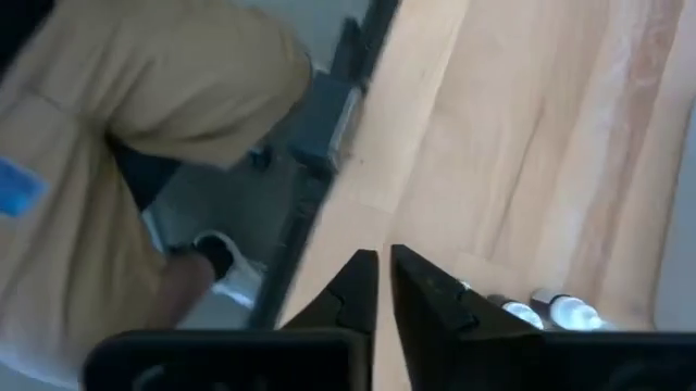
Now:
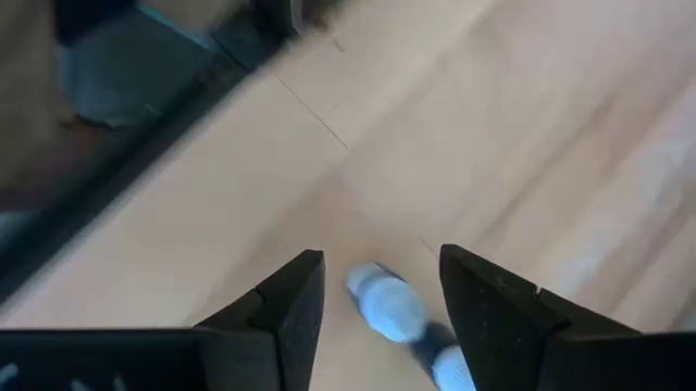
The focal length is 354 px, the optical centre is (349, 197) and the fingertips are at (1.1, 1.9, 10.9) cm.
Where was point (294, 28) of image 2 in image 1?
[334, 168]
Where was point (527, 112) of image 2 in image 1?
[490, 142]
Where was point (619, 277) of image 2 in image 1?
[604, 218]
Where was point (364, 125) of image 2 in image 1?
[396, 197]
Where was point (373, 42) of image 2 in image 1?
[380, 150]
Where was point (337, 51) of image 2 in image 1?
[363, 164]
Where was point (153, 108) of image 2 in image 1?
[280, 243]
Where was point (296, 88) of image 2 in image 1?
[349, 197]
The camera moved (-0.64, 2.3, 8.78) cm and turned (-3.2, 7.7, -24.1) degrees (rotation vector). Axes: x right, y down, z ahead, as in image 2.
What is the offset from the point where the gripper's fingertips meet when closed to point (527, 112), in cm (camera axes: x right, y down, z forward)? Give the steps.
Same point in image 1: (490, 142)
Lens distortion: small
Without the rotation = (490, 142) rotated by (3.2, -7.7, 24.1) degrees = (453, 176)
Disparity in x = 453 − 527 = -74 px
Pixels from centre = 453 − 349 = 104 px
Depth = (focal length × move right − pixels from centre × move ahead) ÷ disparity = (354 × (-0.64) − 104 × 8.78) ÷ (-74) = (-226.56 − 913.12) ÷ (-74) = -1139.68 ÷ (-74) = 15.4 cm
Right of the camera = (x − centre x) × depth ÷ focal length = (527 − 349) × 15.4 ÷ 354 = 7.7 cm
Down from the camera = (y − centre y) × depth ÷ focal length = (112 − 197) × 15.4 ÷ 354 = -3.7 cm
From the fingertips = (right, down, depth) − fingertips = (7.7, -3.7, 15.4) − (1.1, 1.9, 10.9) = (6.6, -5.6, 4.5) cm
Would the fingertips close on that exact spot? no
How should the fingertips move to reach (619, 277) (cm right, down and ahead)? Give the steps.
Same point in image 1: (604, 218)
Lens distortion: small
Without the rotation = (604, 218) rotated by (3.2, -7.7, 24.1) degrees = (514, 282)
Disparity in x = 514 − 619 = -105 px
Pixels from centre = 514 − 349 = 165 px
Depth = (focal length × move right − pixels from centre × move ahead) ÷ disparity = (354 × (-0.64) − 165 × 8.78) ÷ (-105) = (-226.56 − 1448.7) ÷ (-105) = -1675.26 ÷ (-105) = 16.0 cm
Right of the camera = (x − centre x) × depth ÷ focal length = (619 − 349) × 16.0 ÷ 354 = 12.2 cm
Down from the camera = (y − centre y) × depth ÷ focal length = (277 − 197) × 16.0 ÷ 354 = 3.6 cm
From the fingertips = (right, down, depth) − fingertips = (12.2, 3.6, 16.0) − (1.1, 1.9, 10.9) = (11.1, 1.7, 5.1) cm
Would the fingertips close on that exact spot? no
